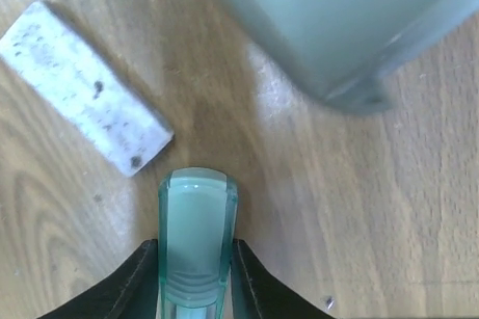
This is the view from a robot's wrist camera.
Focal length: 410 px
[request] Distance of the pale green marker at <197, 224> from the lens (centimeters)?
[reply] It's roughly 13.1 centimeters from the lens.
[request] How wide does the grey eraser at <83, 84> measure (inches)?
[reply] Around 0.8 inches across.
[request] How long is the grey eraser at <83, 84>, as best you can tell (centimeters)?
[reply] Around 5.4 centimeters, longest side.
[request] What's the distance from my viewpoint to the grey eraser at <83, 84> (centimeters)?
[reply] It's 12.0 centimeters away.
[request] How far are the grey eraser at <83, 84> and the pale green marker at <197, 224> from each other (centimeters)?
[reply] Somewhere around 5.5 centimeters.
